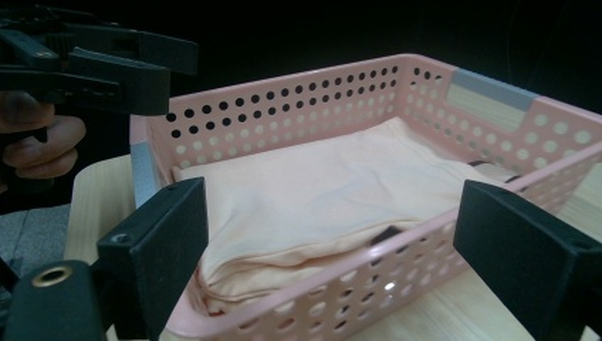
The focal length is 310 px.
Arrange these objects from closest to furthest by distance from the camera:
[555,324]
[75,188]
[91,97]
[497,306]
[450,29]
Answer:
[555,324] → [91,97] → [497,306] → [75,188] → [450,29]

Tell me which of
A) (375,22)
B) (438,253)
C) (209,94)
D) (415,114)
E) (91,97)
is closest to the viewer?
(91,97)

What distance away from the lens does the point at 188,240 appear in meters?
0.080

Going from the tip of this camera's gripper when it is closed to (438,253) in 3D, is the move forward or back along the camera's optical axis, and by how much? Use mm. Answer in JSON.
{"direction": "forward", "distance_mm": 54}

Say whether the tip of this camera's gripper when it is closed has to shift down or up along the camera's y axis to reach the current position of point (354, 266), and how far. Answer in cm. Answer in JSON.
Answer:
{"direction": "down", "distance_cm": 3.1}

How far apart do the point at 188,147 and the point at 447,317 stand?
9.45 inches

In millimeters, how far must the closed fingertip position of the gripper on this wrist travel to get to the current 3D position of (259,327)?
58

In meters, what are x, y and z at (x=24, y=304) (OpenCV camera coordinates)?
(-0.044, 0.021, 0.049)

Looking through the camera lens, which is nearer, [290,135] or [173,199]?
[173,199]

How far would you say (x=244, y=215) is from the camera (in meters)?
0.242

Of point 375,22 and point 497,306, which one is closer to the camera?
point 497,306

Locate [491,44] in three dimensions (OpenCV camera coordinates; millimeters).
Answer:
(811, -533, 1299)

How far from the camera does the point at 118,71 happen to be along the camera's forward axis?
5.32 inches

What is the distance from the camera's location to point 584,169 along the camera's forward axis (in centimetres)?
20.4

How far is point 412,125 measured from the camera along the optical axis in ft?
1.186

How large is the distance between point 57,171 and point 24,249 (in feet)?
4.655

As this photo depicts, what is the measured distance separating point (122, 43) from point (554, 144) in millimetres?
326

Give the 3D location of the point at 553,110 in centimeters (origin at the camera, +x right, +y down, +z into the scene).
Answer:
(19.4, -4.6, 23.6)

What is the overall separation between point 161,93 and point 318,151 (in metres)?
0.197

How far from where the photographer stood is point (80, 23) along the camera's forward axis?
0.204 m

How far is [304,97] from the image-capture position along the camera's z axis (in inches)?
12.14

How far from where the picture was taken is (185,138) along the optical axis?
0.274 metres

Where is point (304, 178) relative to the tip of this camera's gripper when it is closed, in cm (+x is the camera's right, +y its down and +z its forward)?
(-0.5, 0.1, 17.4)

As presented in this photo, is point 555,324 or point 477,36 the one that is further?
point 477,36

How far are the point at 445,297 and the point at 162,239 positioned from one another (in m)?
0.193

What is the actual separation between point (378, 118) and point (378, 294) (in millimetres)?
249

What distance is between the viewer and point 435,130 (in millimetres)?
336
